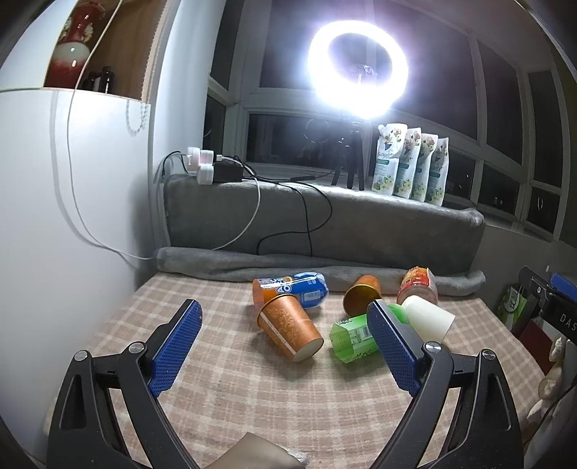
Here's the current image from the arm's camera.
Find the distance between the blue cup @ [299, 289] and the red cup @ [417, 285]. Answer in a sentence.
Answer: I get 8.4 inches.
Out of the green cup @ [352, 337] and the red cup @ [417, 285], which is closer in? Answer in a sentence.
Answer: The green cup is nearer.
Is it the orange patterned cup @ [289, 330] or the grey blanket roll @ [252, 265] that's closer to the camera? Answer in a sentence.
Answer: The orange patterned cup is in front.
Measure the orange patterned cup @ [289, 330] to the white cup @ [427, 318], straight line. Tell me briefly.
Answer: Close to 8.5 inches.
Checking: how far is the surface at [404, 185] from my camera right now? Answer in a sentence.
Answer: The camera is 23.0 inches from the surface at [404, 185].
